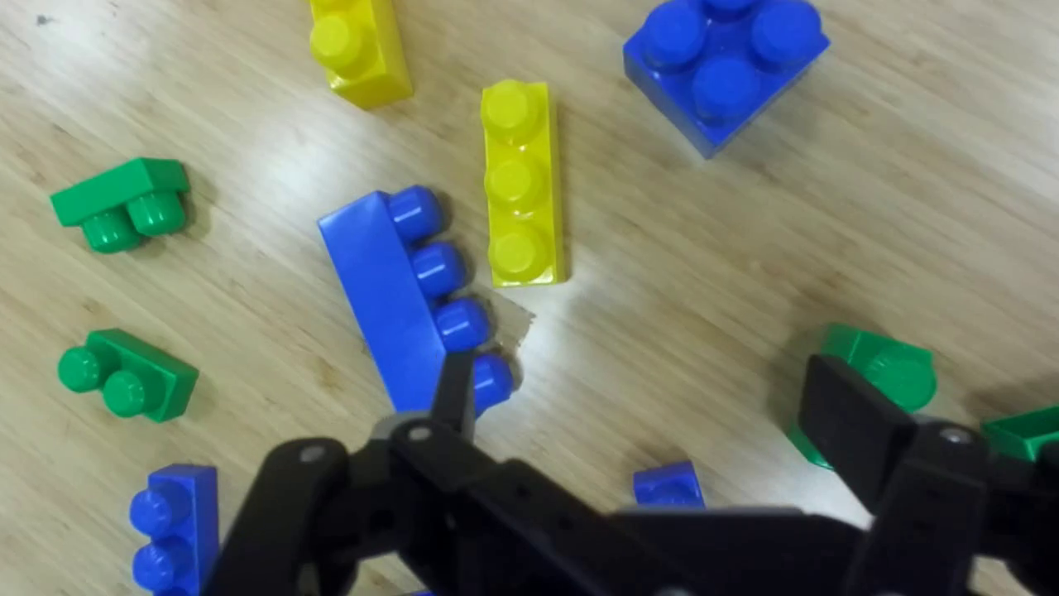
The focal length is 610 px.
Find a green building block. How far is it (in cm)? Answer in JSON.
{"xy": [145, 379], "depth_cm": 33.8}
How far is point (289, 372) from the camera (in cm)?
35.0
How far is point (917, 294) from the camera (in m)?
0.291
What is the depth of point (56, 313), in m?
0.375
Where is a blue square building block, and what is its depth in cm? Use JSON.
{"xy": [718, 52], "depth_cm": 25.9}
